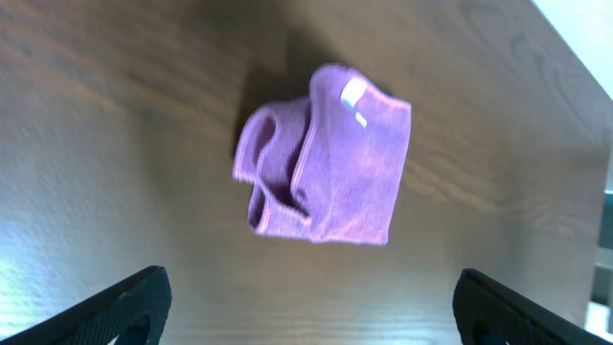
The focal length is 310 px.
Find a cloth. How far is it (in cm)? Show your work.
Location: (322, 149)
Opposite edges: (303, 238), (340, 65)
Apparent size = sqrt((340 - 303)**2 + (238 - 65)**2) = 177 px
Physical size ~ 12.6 cm
Distance = focal length * physical size / apparent size = 310 * 12.6 / 177 = 22.1 cm
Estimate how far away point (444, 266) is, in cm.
40.2
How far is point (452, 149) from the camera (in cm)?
39.5
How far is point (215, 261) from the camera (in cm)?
23.7
